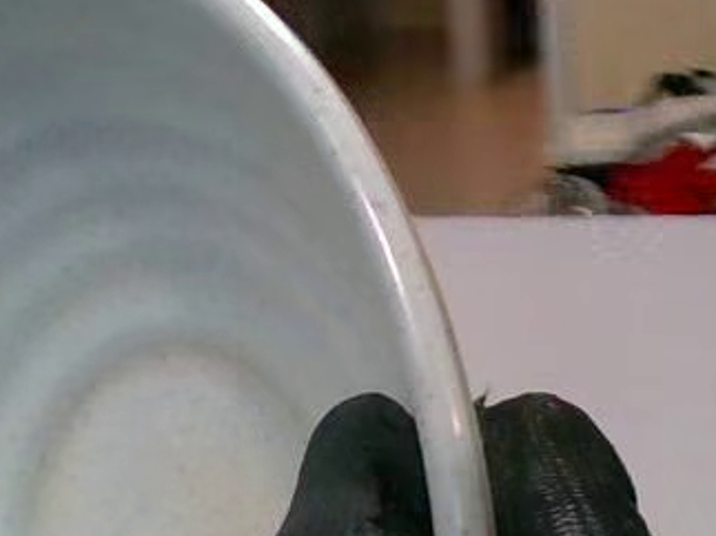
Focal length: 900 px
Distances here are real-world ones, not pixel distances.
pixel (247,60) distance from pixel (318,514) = 42 mm
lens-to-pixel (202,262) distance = 129 mm
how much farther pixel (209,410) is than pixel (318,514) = 60 mm
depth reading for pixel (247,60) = 86 mm
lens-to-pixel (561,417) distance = 76 mm
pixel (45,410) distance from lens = 146 mm
